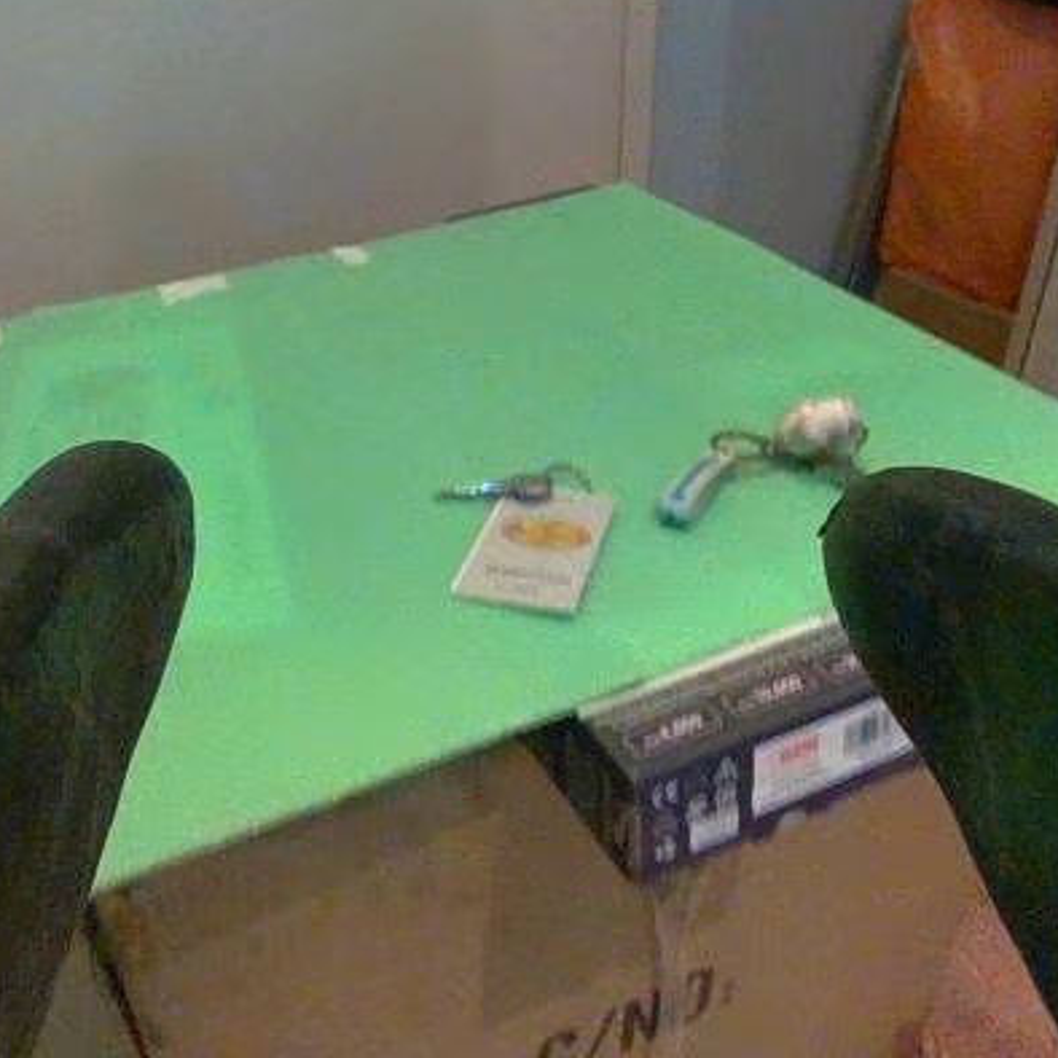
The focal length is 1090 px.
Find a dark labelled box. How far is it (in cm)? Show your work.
Pixel: (688, 763)
Edges: (691, 672), (755, 835)
Span in the image = √((755 - 691)² + (835 - 672)²) = 175 px
Real span ≈ 6.0 cm
Distance = focal length × real span / span in the image = 1090 × 6.0 / 175 = 37.4 cm
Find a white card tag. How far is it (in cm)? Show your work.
Pixel: (533, 559)
Edges: (479, 537), (593, 556)
Span in the image = √((593 - 479)² + (556 - 537)²) = 116 px
Real span ≈ 5.0 cm
Distance = focal length × real span / span in the image = 1090 × 5.0 / 116 = 47.0 cm
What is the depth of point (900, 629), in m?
0.091
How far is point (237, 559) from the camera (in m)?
0.471
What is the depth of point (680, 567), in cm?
45.3
